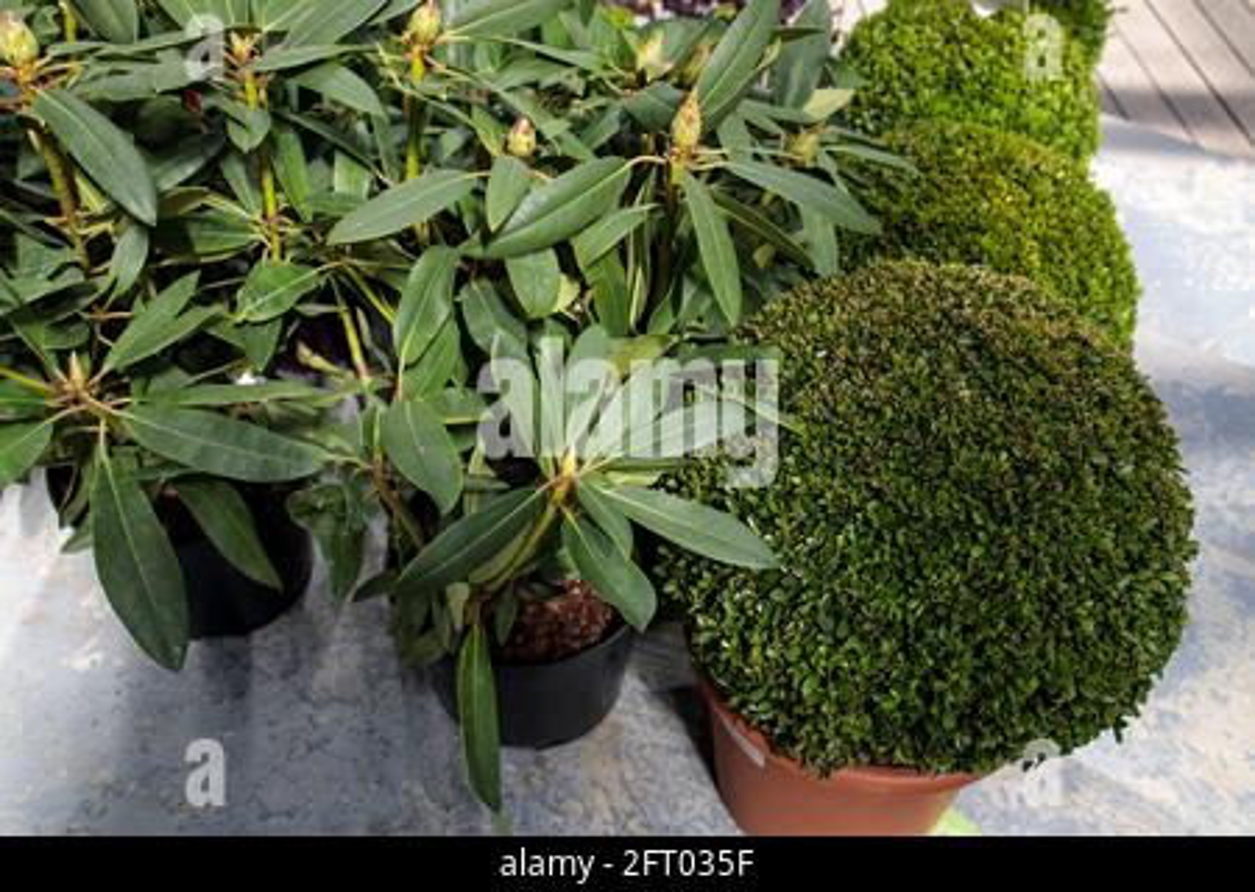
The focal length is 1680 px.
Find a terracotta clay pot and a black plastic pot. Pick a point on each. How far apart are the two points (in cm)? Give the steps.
Terracotta clay pot: at (815, 795), depth ≈ 144.3 cm
Black plastic pot: at (550, 692), depth ≈ 156.7 cm
Difference across the image ≈ 24.3 cm
Depth difference = 156.7 - 144.3 = 12.4 cm
Total distance = √(difference across the image² + depth difference²) = √(24.3² + 12.4²) = 27.3 cm
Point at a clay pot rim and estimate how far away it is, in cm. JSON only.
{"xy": [840, 776], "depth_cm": 135.2}
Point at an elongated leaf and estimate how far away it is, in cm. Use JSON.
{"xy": [138, 567], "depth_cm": 121.7}
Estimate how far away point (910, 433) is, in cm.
130.3
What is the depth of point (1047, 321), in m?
1.376
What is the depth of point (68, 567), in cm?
178.1
